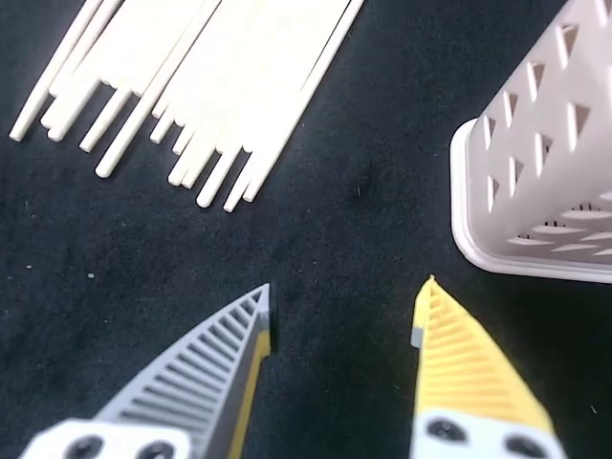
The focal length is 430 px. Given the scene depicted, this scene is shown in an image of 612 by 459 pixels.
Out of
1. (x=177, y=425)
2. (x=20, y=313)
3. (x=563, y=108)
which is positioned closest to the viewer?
(x=177, y=425)

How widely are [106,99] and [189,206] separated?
64mm

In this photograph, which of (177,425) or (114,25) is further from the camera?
(114,25)

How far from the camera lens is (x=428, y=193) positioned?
191 millimetres

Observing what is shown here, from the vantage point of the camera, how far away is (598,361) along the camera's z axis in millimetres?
173

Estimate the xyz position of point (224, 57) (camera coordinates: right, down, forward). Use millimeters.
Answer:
(-33, -77, 204)

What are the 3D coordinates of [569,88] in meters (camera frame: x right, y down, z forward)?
(0.076, -0.037, 0.121)

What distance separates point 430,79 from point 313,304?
122 mm

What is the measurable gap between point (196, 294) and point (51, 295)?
2.16 inches

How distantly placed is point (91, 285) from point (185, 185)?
0.176ft

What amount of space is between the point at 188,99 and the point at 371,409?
150mm

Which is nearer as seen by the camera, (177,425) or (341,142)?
(177,425)

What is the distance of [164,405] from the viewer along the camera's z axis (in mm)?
85

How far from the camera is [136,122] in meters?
0.191

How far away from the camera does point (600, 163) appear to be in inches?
4.23

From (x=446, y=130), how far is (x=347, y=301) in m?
0.092

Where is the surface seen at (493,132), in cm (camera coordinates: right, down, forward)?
(7.5, -3.5, 16.6)

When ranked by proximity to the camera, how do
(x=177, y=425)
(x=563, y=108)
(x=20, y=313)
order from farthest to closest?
(x=20, y=313) → (x=563, y=108) → (x=177, y=425)

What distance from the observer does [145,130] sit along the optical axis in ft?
0.628

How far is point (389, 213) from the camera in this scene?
0.612 feet

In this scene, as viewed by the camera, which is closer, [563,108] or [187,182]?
[563,108]

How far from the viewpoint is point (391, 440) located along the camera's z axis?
0.160 meters

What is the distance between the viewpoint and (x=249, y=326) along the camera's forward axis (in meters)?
0.111
